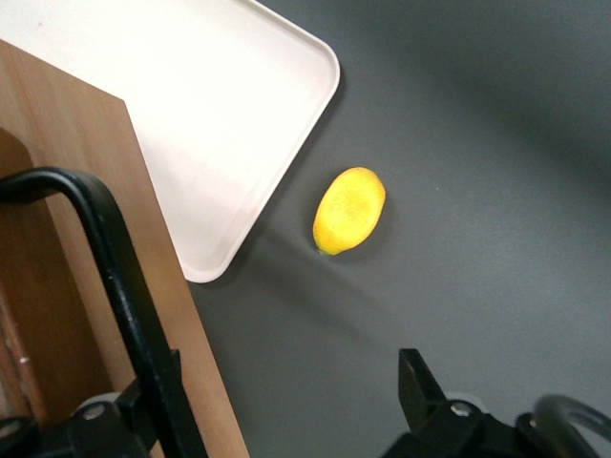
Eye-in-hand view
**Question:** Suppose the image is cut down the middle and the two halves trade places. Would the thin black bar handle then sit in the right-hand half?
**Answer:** yes

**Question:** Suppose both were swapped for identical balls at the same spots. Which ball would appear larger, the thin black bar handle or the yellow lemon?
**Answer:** the thin black bar handle

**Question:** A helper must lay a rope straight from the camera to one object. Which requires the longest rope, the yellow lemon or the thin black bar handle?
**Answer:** the yellow lemon

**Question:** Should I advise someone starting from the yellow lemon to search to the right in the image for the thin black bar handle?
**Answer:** no

